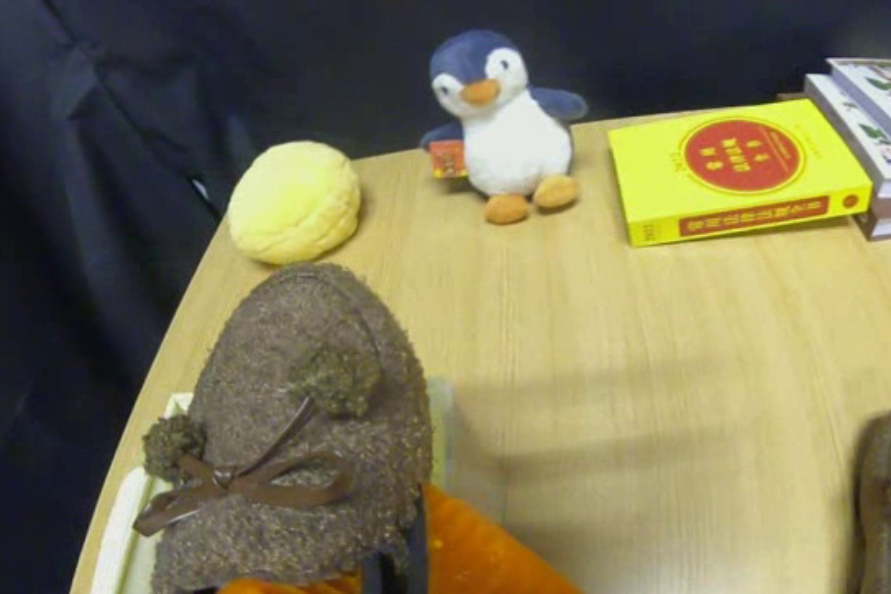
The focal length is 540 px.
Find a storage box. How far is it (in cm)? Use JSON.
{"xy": [127, 545], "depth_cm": 25.2}
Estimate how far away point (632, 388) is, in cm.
40.0
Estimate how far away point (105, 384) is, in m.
0.975
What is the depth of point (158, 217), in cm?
106.0
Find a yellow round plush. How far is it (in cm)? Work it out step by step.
Pixel: (294, 201)
Opposite edges: (226, 214), (360, 190)
Size in the image = sqrt((360 - 226)^2 + (214 - 190)^2) = 136 px
Physical size: about 16.0 cm
Distance = focal length * physical size / size in the image = 540 * 16.0 / 136 = 63.5 cm
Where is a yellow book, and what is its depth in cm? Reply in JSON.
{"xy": [737, 171], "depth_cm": 45.6}
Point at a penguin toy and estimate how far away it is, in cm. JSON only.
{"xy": [504, 127], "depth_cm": 53.8}
